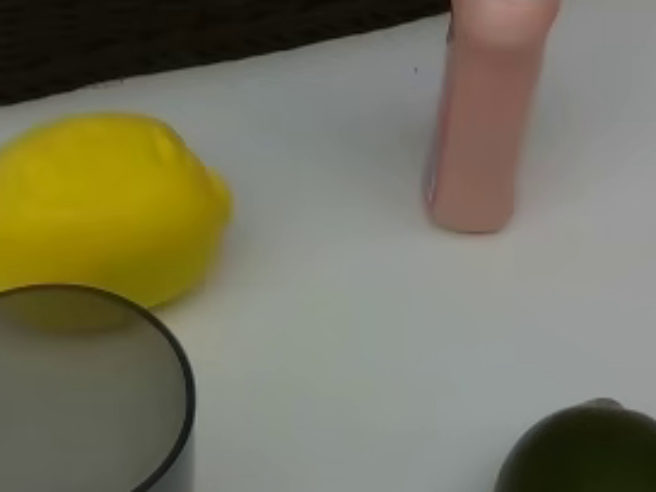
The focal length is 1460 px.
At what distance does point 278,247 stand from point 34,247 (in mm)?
90

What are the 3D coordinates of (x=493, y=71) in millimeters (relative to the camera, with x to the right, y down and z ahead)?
(49, -52, 449)

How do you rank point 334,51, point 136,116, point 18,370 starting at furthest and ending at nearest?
1. point 334,51
2. point 136,116
3. point 18,370

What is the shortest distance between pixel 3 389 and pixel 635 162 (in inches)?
10.31

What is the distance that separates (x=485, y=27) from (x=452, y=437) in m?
0.12

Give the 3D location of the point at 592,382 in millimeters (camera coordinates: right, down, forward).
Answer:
(82, 43, 464)

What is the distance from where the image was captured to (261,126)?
20.91 inches

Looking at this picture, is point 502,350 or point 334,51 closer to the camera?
point 502,350

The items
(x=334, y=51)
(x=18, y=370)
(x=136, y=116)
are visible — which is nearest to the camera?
(x=18, y=370)

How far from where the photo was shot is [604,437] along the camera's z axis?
0.39 m

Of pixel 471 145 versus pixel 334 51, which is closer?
pixel 471 145

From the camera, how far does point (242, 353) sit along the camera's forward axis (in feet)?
1.52

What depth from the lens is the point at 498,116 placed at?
463 mm

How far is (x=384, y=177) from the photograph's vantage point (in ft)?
1.70

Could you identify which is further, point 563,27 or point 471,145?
point 563,27

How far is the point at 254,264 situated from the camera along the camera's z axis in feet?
1.60

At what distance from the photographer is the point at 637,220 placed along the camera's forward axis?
1.677ft

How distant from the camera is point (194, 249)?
458mm

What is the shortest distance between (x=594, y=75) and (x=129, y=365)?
0.27 meters

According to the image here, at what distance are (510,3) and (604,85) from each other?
0.13 m

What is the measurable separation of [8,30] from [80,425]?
0.605 ft

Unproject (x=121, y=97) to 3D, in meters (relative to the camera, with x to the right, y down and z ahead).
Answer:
(-0.075, -0.054, 0.537)

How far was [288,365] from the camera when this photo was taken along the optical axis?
0.46m
